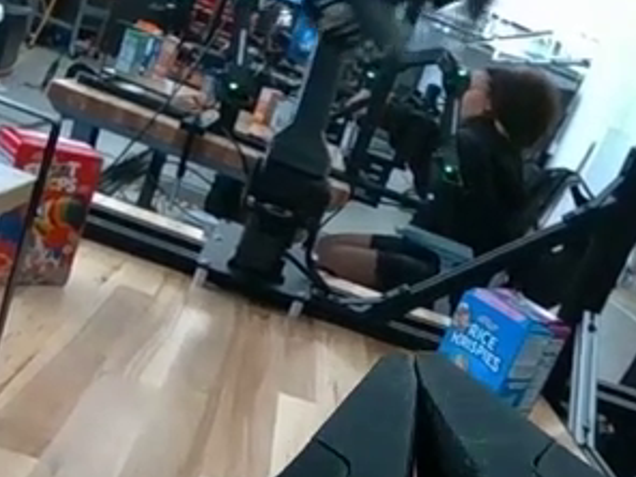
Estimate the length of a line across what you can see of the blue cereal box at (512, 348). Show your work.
Physical size ≈ 9.5 cm
Edge pixels: (455, 314), (549, 370)
Size in pixels = sqrt((549 - 455)^2 + (370 - 314)^2) = 109 px
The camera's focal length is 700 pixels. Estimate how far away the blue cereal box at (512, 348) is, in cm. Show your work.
Depth = focal length * physical size / size in pixels = 700 * 9.5 / 109 = 61.0 cm
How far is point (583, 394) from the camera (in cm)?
76.1
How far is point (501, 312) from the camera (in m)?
0.585
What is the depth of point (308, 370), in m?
0.638
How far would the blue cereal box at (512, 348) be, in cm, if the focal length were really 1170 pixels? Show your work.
Depth = focal length * physical size / size in pixels = 1170 * 9.5 / 109 = 102.0 cm
